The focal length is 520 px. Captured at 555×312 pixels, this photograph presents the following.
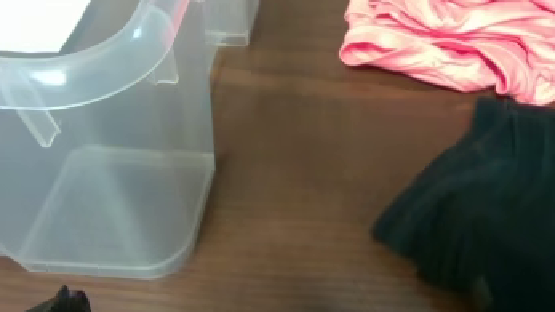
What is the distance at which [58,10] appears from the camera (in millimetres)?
372

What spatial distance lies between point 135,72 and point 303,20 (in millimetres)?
248

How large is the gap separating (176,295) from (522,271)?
5.86 inches

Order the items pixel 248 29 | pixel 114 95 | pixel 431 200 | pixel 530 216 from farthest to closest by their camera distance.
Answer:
pixel 248 29 > pixel 431 200 > pixel 530 216 > pixel 114 95

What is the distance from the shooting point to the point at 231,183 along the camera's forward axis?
278 mm

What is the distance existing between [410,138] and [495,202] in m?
0.075

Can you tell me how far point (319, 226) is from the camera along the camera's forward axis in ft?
0.840

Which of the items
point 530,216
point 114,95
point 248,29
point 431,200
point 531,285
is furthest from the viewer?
point 248,29

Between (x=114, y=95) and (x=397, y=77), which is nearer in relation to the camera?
(x=114, y=95)

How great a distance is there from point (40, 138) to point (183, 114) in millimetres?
52

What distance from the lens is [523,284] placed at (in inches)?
7.68

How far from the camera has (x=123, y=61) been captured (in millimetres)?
137

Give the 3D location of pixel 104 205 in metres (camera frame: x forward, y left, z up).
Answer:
(0.191, 0.059, -0.017)

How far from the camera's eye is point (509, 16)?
301 millimetres

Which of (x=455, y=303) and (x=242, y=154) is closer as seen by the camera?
(x=455, y=303)

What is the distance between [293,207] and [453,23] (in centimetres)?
15.2

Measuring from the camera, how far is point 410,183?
0.881 ft

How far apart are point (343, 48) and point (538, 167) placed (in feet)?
0.459

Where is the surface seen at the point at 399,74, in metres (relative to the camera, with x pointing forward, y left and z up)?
(0.324, -0.078, 0.052)

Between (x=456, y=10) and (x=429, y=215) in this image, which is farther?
(x=456, y=10)

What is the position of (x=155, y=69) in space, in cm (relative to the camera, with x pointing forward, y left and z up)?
(14.9, 3.3, 2.4)

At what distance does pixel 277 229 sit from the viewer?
25.7 centimetres

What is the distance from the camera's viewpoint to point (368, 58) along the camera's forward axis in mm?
316
